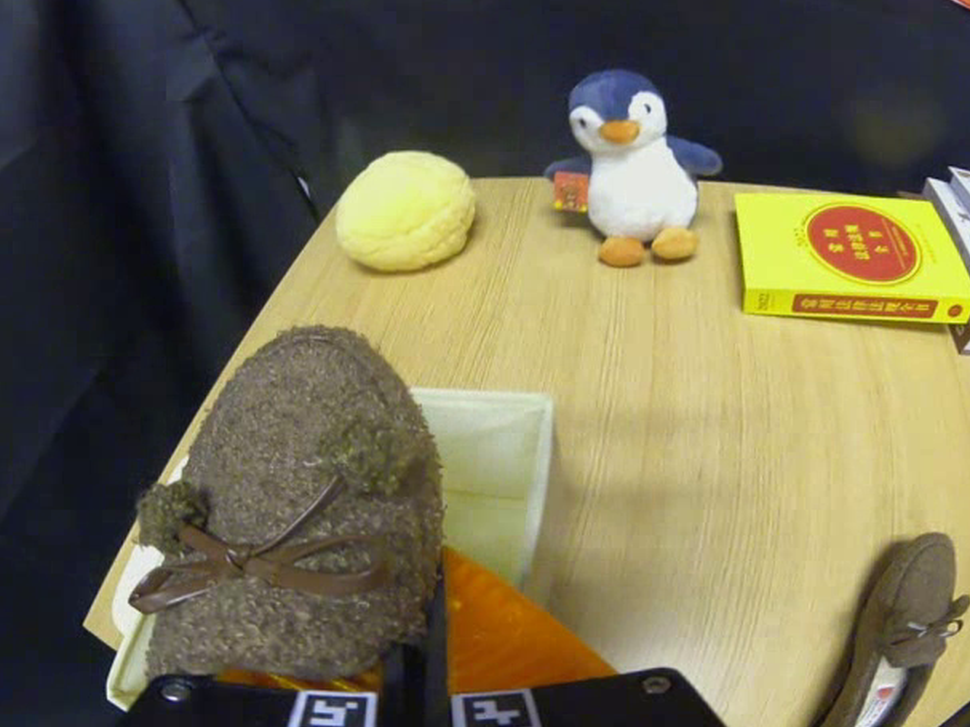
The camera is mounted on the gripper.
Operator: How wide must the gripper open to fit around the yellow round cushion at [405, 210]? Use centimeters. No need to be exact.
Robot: My estimate is 16 cm.
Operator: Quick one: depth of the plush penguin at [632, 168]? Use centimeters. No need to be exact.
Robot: Close to 46 cm.
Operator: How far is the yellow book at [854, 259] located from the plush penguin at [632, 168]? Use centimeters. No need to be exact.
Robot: Best guess: 25 cm.
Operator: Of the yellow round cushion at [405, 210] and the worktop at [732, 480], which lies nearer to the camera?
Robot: The worktop is nearer the lens.
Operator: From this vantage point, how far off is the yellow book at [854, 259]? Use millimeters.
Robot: About 367 mm from the camera.
